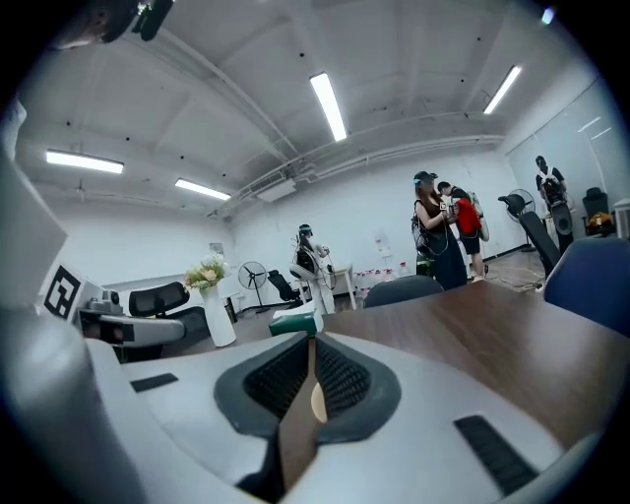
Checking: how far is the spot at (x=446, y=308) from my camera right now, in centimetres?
33.6 cm

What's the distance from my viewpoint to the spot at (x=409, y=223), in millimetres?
2709 mm

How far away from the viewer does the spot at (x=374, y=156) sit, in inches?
98.1 in

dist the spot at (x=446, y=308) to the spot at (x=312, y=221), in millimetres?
3306 mm

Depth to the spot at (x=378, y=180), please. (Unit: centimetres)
290.2 cm

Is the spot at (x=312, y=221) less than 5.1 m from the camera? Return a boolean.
True

